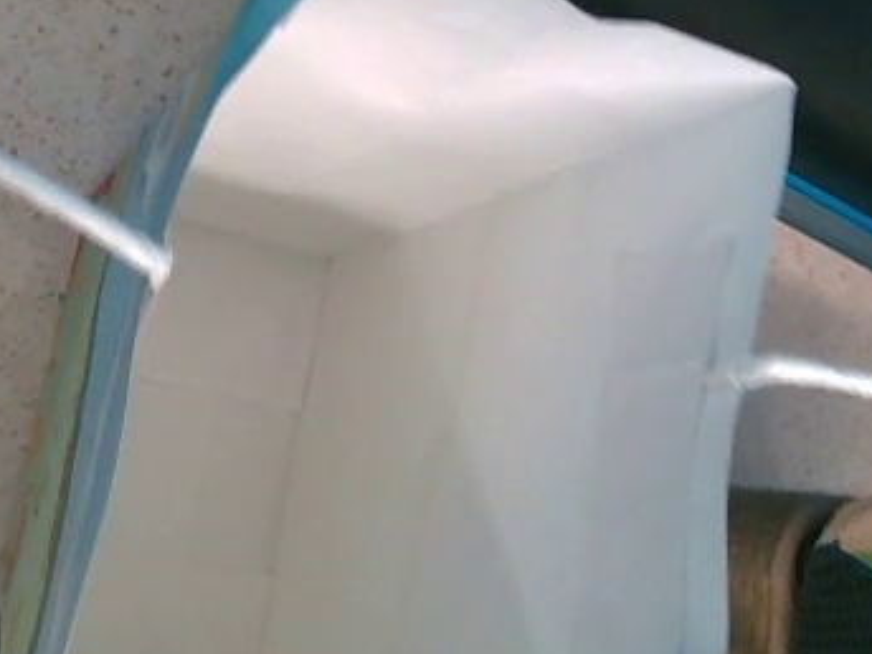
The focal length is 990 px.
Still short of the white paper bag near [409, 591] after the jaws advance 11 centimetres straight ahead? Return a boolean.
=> true
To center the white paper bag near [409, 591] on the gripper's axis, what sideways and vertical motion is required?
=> right by 0.4 centimetres, down by 16.4 centimetres
